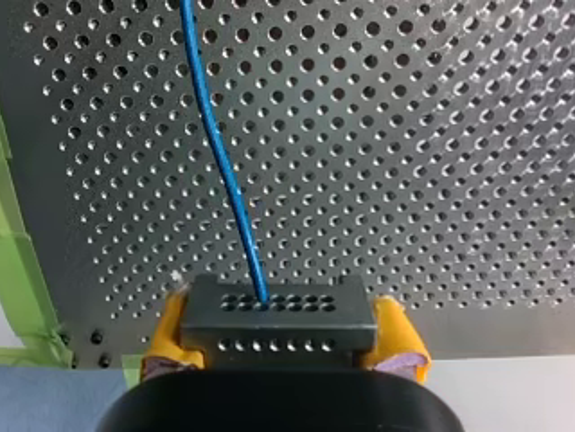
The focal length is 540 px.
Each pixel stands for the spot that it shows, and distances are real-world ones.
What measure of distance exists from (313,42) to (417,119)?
8.9 cm

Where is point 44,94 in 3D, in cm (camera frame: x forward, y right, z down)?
(35.7, -16.0, -8.0)

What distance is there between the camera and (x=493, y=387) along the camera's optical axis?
57.3cm

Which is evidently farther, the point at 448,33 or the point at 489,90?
the point at 489,90

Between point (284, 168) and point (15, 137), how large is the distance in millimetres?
188

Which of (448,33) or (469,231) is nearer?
(448,33)

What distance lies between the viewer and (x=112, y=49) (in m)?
0.342

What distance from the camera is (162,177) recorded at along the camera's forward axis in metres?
0.391

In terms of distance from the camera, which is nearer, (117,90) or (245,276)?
(117,90)

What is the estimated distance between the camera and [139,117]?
0.367 m

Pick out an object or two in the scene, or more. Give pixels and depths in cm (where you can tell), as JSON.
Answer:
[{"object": "dark connector", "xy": [279, 312]}, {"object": "table", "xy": [475, 135], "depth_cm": 38.0}, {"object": "blue cable", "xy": [216, 143]}]

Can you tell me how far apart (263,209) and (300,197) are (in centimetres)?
3.0

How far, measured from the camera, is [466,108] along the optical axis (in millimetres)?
369

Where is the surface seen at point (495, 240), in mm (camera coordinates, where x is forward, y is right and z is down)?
(429, 163, 19)

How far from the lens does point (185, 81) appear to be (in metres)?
0.354

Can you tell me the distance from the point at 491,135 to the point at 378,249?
4.66 inches

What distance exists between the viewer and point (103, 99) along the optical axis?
35.9cm

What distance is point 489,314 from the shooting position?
1.550 ft
